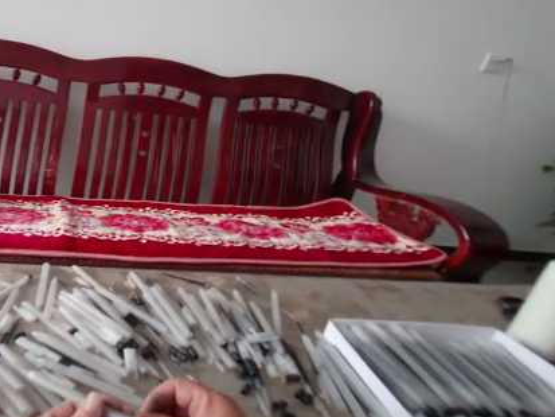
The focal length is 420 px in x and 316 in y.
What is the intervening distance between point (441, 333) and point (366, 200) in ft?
3.457

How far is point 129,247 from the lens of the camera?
38.69 inches

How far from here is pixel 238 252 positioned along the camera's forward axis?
1.108m

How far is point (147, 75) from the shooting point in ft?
4.303

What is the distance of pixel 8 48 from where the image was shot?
1.083 meters

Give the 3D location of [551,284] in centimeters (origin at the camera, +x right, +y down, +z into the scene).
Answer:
(34.3, 12.3, 74.5)

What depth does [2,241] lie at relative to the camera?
84.7 centimetres

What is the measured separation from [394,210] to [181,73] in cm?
93.1

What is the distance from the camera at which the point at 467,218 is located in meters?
1.358

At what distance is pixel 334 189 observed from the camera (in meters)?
1.805

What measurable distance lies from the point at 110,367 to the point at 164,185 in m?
1.031

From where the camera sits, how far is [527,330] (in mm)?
767

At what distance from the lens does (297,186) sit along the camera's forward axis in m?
1.704

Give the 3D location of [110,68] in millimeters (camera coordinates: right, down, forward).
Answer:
(-523, -603, 1231)

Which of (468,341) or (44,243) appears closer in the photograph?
(468,341)

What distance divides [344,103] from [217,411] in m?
1.574

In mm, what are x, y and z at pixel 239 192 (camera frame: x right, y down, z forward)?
(-140, -76, 1597)

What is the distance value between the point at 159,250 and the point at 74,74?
811mm

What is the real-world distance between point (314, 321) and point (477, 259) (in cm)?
84.7
